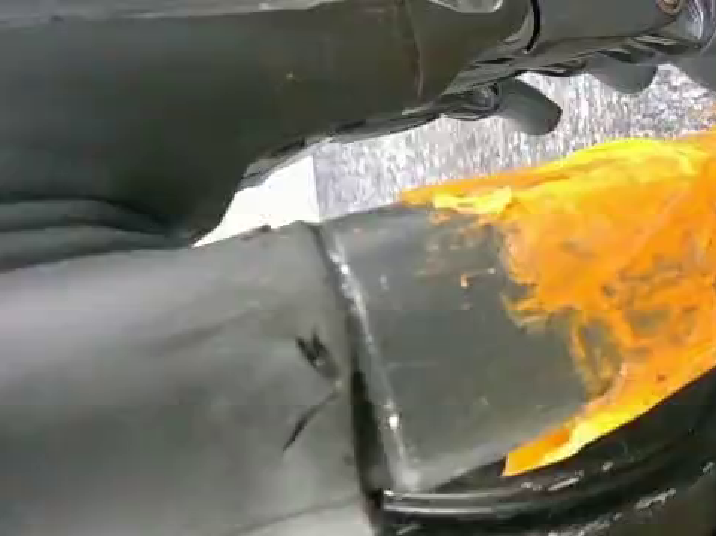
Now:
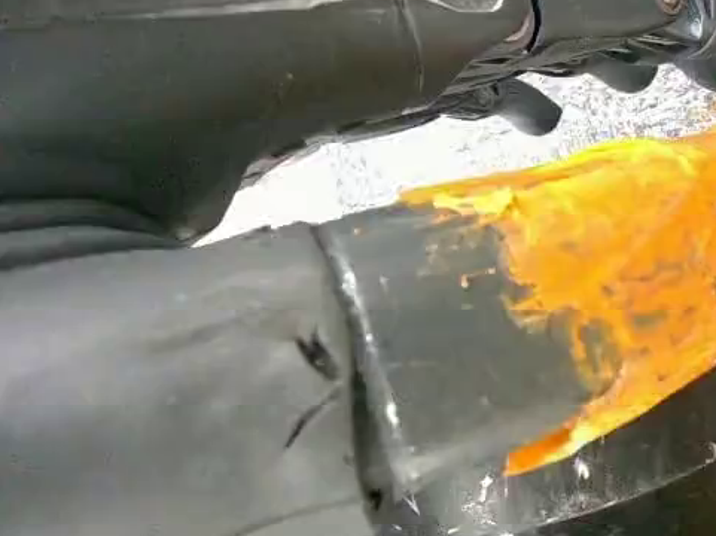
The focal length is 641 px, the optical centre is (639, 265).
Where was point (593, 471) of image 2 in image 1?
out of view
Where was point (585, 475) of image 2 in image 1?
out of view
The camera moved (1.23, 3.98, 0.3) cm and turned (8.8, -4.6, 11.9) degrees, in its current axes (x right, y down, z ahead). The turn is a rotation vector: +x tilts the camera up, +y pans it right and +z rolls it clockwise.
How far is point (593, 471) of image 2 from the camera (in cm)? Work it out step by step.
Same point in image 1: out of view, so can't triangulate
Estimated depth ≈ 9.2 cm
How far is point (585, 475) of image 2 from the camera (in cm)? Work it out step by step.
Same point in image 1: out of view, so can't triangulate
Estimated depth ≈ 9.2 cm
